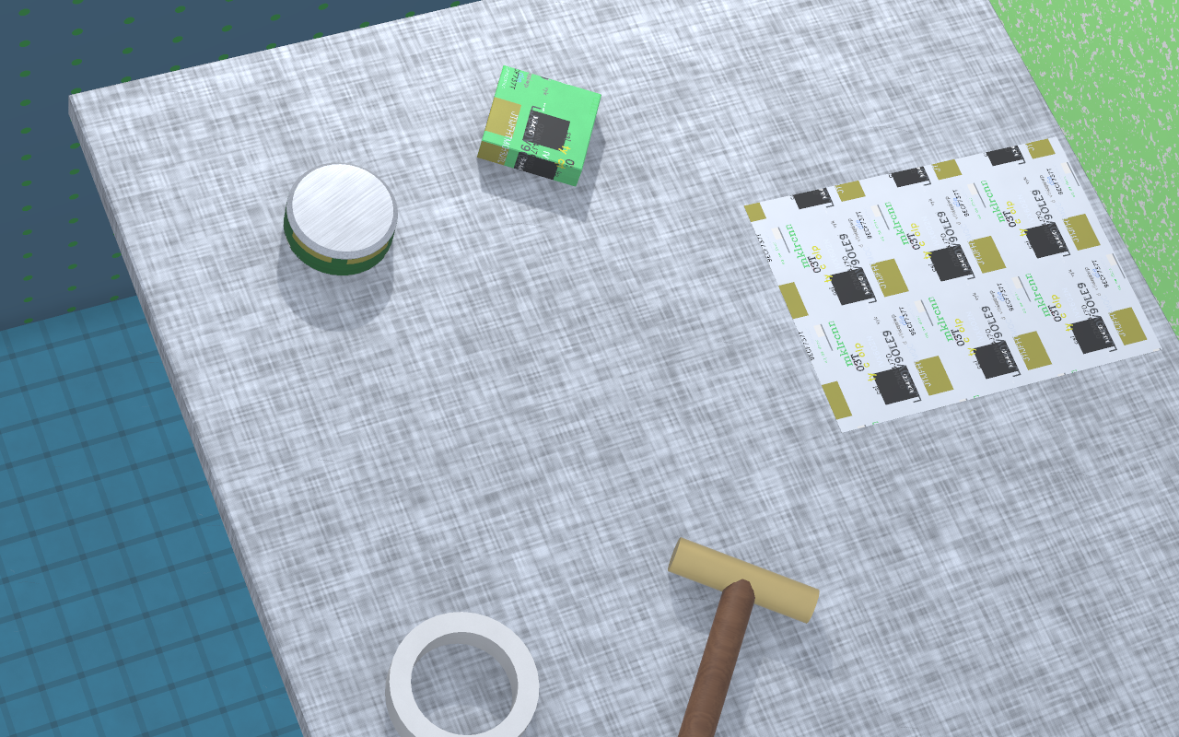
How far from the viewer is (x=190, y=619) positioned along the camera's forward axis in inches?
101.95

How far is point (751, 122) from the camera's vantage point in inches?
76.34

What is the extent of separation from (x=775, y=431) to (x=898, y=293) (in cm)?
17.2

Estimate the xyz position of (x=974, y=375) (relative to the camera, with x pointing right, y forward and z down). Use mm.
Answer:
(308, 1872, 6)

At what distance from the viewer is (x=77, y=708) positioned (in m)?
2.519

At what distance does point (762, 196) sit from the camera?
1.908 m

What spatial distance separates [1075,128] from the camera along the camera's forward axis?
6.947 feet

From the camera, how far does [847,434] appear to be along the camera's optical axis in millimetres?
1824

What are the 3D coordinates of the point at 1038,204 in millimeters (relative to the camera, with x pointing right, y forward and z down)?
(375, 1961, -137)

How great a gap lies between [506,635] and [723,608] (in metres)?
0.164

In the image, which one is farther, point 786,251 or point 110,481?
point 110,481

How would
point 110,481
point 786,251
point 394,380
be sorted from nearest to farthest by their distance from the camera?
point 394,380 → point 786,251 → point 110,481

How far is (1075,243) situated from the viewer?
1.950 metres

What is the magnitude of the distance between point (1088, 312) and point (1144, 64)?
0.235 metres

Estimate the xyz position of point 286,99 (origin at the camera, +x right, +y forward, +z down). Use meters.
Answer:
(-0.240, 1.858, -0.213)

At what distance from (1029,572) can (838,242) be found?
0.309 metres

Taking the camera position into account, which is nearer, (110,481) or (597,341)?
(597,341)

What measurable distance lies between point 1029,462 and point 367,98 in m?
0.599

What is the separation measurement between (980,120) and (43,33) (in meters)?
0.883

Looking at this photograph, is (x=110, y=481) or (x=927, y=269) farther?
(x=110, y=481)

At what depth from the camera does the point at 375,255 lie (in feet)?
5.850

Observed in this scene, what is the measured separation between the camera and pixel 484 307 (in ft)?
5.935

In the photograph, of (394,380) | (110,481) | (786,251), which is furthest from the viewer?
(110,481)
